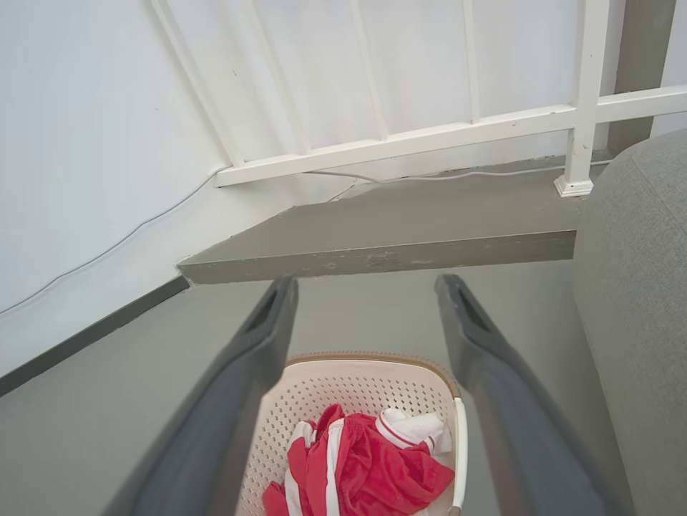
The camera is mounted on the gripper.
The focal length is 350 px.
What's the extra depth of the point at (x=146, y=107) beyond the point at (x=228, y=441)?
71.3 cm
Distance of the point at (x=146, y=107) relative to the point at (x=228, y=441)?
90.1 cm
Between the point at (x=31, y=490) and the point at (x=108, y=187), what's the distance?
61.3 cm
